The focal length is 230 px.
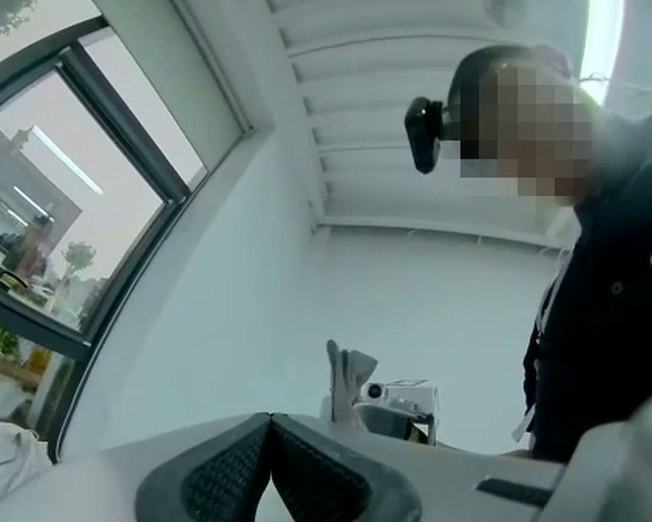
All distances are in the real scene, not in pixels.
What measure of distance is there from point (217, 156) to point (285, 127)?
20.30 inches

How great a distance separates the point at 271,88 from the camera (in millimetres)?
1227

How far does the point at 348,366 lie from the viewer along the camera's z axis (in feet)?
0.550

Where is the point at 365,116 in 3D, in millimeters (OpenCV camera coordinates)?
(299, -976, 1541)

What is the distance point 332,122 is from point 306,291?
1246 millimetres

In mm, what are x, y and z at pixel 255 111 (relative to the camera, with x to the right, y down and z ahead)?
(-375, -923, 1292)

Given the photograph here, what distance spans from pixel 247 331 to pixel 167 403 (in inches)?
23.01

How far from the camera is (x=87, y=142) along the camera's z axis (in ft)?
1.808

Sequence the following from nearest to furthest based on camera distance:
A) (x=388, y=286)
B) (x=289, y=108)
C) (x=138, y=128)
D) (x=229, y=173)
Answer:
(x=138, y=128) → (x=229, y=173) → (x=289, y=108) → (x=388, y=286)

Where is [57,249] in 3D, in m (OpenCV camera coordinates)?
(-0.891, -0.089, 0.474)

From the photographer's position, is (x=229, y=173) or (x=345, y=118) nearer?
(x=229, y=173)

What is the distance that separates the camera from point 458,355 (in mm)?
1383

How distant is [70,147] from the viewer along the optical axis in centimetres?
49.1

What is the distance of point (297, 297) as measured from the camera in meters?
1.754

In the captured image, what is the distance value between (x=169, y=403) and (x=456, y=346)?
1.637 meters

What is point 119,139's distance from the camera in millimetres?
668

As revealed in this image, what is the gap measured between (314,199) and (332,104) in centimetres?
75.6

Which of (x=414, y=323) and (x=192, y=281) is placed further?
(x=414, y=323)

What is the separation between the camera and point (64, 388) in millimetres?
437

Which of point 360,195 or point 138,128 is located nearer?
point 138,128

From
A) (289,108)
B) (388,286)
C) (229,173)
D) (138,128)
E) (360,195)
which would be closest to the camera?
(138,128)

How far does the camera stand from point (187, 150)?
3.267 ft

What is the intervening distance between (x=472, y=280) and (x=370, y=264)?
0.778 m
